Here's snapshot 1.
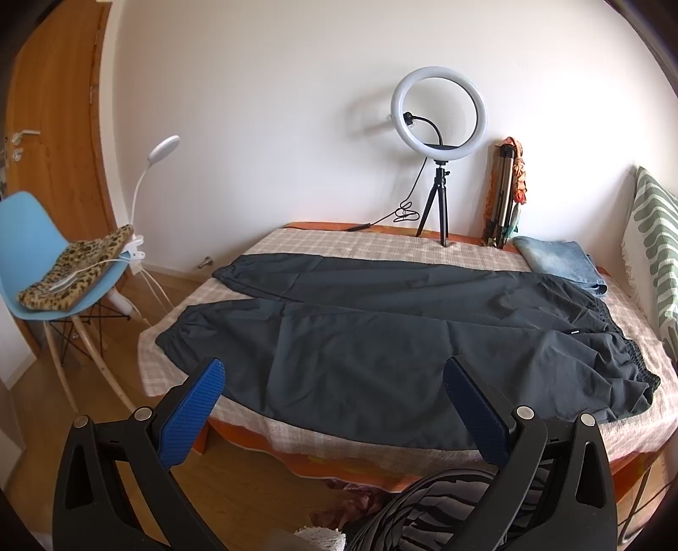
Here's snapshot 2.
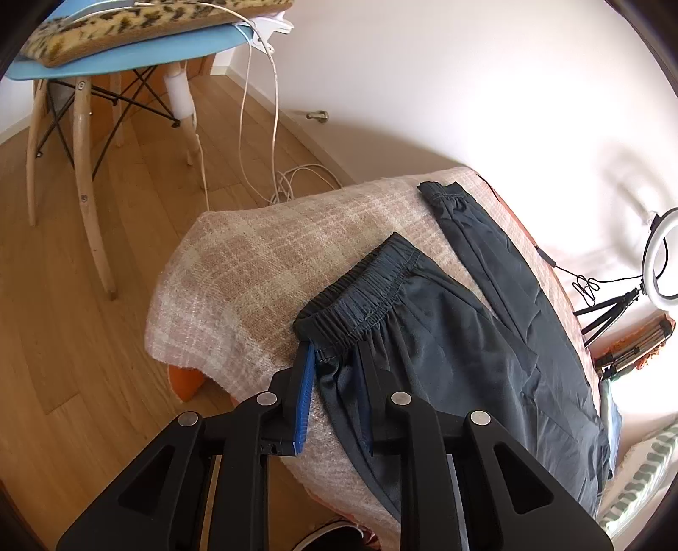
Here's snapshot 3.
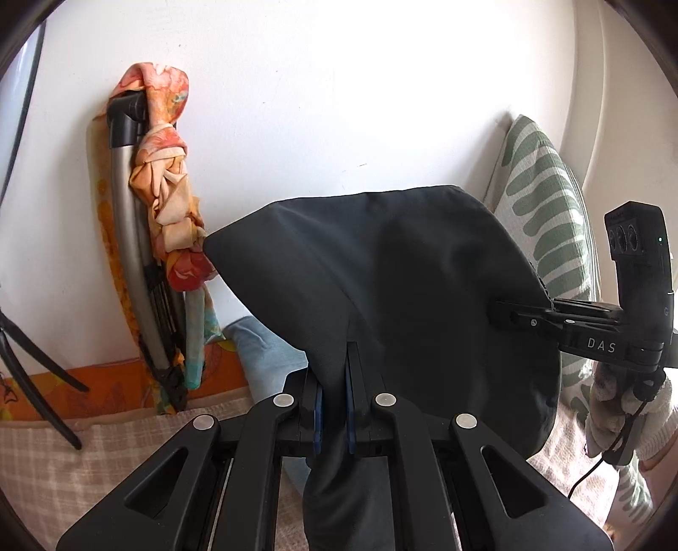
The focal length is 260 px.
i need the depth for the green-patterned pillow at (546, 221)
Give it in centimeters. 34.6 centimeters
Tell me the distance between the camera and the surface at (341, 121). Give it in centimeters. 23.5 centimeters
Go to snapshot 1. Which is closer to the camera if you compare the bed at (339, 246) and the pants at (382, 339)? the pants
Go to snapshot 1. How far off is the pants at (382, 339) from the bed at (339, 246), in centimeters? 35.7 centimeters
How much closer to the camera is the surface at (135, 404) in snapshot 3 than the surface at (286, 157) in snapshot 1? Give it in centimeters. 56.8 centimeters
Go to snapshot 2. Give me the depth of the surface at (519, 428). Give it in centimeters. 13.4 centimeters
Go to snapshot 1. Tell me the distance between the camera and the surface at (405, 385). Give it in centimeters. 28.9 centimeters
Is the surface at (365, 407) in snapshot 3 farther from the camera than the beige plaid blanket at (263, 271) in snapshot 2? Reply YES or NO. NO
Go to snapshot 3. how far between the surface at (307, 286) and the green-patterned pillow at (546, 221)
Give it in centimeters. 47.7 centimeters
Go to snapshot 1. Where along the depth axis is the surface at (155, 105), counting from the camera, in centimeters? 78.6 centimeters
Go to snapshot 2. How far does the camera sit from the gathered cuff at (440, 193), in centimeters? 25.3 centimeters
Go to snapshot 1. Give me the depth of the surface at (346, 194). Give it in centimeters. 78.7 centimeters
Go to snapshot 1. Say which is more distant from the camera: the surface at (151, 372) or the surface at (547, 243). the surface at (547, 243)
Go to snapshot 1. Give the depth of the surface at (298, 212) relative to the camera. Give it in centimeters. 87.8 centimeters
